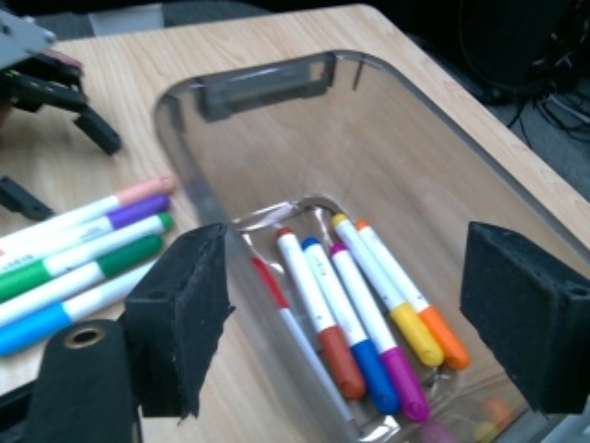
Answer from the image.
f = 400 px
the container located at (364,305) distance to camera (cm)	28
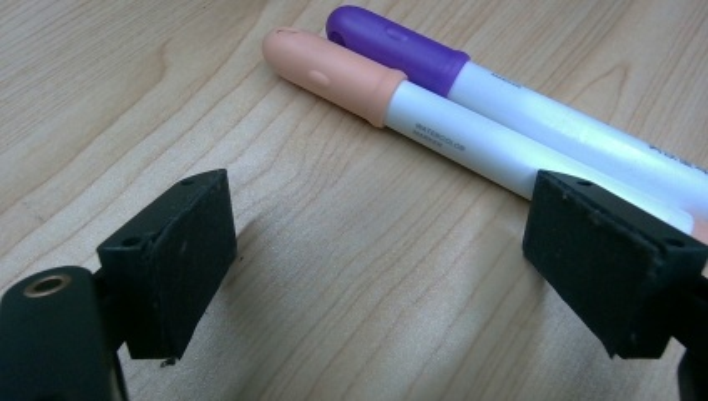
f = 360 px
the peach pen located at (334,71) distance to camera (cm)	11
